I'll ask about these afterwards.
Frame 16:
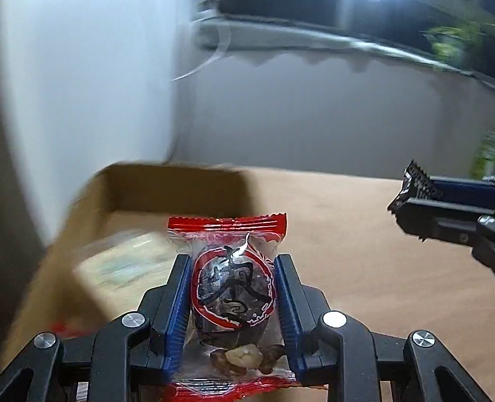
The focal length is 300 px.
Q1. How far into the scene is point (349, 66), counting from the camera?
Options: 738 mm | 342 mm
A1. 738 mm

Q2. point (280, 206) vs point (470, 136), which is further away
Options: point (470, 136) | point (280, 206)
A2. point (470, 136)

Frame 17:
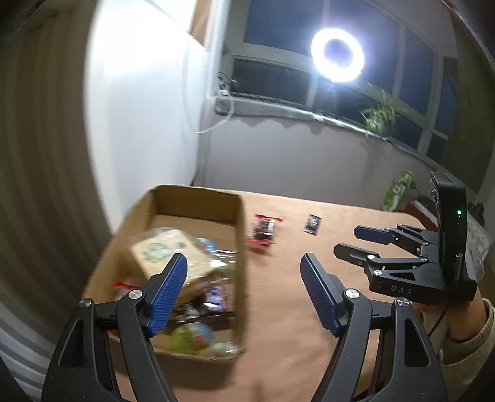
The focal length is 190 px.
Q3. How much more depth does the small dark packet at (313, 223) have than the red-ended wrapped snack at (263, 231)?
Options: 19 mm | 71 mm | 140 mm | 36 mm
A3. 71 mm

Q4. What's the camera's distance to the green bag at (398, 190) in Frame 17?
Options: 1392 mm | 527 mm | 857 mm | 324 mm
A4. 857 mm

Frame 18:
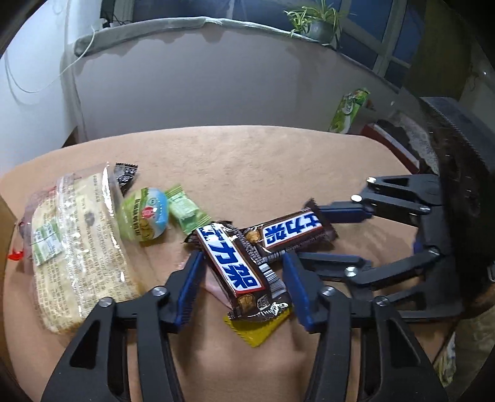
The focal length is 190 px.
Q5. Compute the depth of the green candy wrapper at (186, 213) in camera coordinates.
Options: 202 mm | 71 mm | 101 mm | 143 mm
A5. 143 mm

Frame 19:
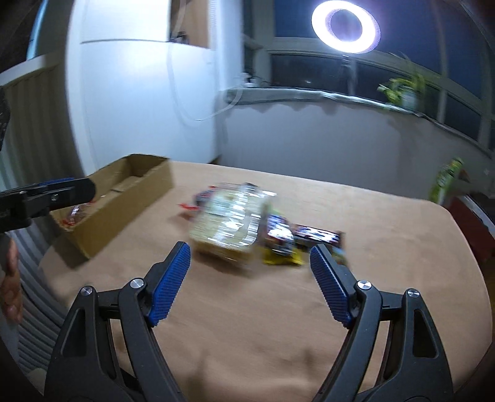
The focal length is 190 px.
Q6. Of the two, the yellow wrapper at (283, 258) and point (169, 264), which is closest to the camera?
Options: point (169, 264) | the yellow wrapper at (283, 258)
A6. point (169, 264)

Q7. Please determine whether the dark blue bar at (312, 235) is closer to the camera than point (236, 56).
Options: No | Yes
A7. Yes

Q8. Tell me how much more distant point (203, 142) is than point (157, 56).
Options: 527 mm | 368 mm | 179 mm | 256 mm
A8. 368 mm

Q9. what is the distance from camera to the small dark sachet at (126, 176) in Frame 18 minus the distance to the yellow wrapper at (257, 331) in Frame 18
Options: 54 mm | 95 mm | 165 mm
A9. 54 mm

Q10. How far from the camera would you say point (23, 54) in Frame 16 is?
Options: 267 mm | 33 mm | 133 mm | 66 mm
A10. 133 mm

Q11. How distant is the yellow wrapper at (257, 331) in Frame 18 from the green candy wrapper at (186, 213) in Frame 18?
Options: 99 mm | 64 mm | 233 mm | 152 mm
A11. 99 mm

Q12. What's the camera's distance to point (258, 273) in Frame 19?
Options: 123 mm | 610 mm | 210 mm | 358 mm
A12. 210 mm

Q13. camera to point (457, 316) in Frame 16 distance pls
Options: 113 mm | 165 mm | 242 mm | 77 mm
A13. 242 mm

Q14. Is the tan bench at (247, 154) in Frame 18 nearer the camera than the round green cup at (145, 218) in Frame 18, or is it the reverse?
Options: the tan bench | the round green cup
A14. the round green cup

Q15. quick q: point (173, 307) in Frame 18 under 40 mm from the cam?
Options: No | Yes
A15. No

